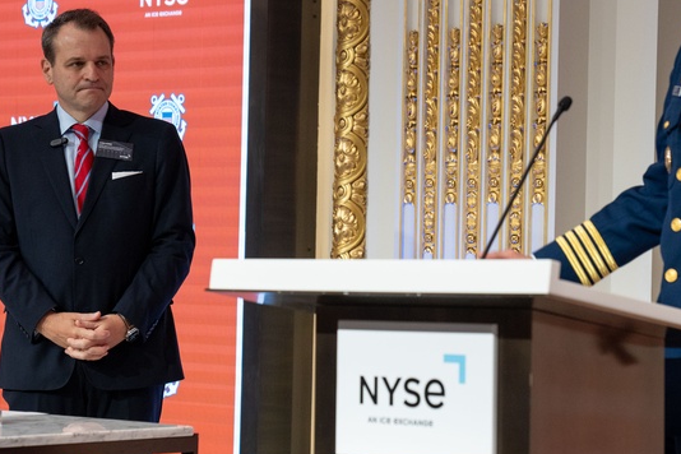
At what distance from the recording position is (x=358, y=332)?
1.53 meters

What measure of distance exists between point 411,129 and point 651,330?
3025 millimetres

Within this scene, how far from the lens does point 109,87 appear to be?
3.65 meters

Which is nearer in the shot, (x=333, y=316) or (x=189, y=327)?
(x=333, y=316)

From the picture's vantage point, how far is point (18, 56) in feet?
17.8

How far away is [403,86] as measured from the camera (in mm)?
4646

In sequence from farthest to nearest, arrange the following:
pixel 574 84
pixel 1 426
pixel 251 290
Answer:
pixel 574 84 > pixel 1 426 > pixel 251 290

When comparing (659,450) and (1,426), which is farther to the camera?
(1,426)

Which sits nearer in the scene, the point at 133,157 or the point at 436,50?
the point at 133,157

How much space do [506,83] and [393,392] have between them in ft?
9.94

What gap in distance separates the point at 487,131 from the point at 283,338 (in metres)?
1.03

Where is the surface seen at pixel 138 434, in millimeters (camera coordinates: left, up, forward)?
(422, -433, 2874)

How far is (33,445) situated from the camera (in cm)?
265

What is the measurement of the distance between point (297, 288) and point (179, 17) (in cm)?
371

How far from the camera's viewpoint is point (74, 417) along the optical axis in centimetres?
313

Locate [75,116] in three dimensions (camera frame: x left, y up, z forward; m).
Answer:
(0.69, 0.29, 3.60)

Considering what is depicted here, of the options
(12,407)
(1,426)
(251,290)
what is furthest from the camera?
(12,407)

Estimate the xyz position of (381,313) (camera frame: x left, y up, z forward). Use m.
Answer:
(-0.05, -0.10, 1.52)

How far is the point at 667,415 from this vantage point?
75.0 inches

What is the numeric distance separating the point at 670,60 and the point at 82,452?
235 centimetres

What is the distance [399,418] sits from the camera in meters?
1.48

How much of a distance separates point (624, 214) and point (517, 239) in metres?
2.14

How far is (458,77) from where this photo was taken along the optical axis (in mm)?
4524
